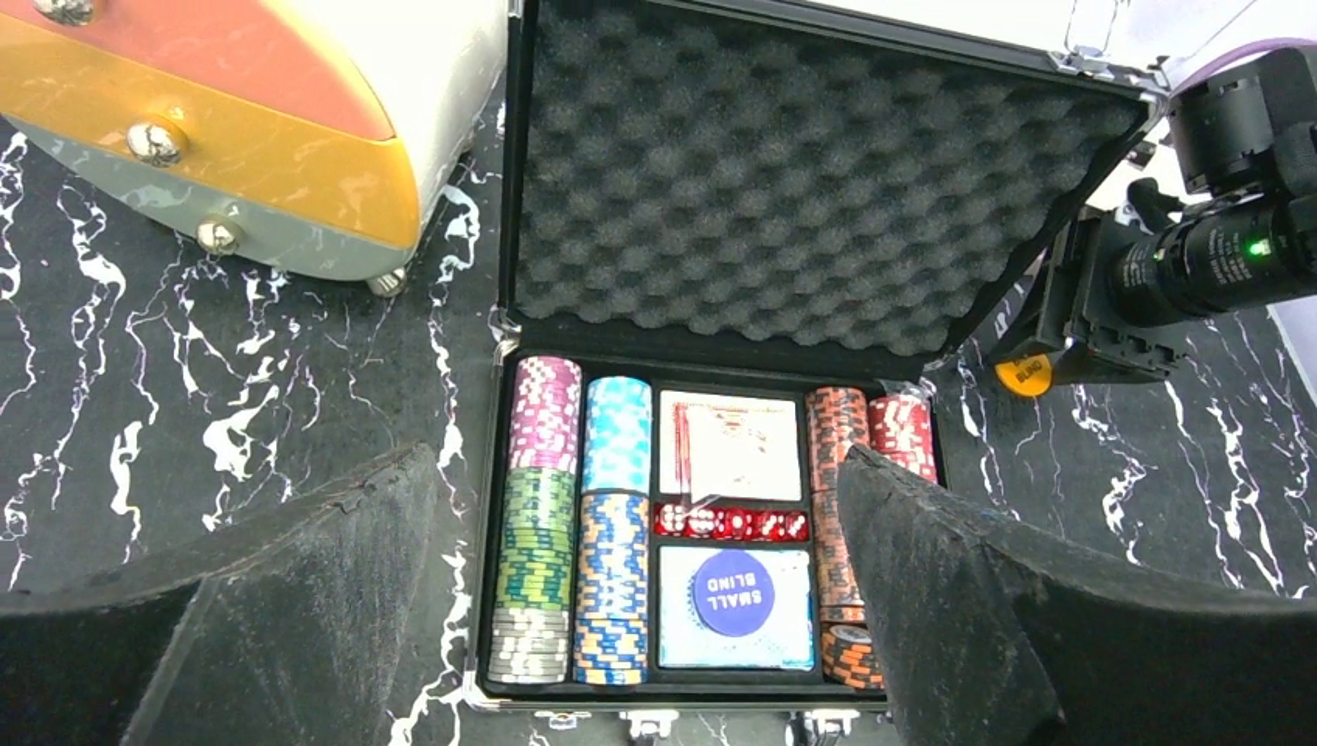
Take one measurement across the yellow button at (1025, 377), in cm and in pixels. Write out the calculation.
True size: about 3.9 cm
Edges: (1002, 383), (1052, 372)
Apparent size = sqrt((1052 - 1002)^2 + (383 - 372)^2) = 51 px
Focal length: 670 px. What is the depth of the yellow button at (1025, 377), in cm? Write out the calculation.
Distance from the camera = focal length * true size / apparent size = 670 * 3.9 / 51 = 51.2 cm
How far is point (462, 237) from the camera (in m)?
0.466
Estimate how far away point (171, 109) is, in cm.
29.0
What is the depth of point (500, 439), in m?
0.396
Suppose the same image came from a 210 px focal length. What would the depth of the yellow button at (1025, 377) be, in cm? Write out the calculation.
Distance from the camera = focal length * true size / apparent size = 210 * 3.9 / 51 = 16.1 cm
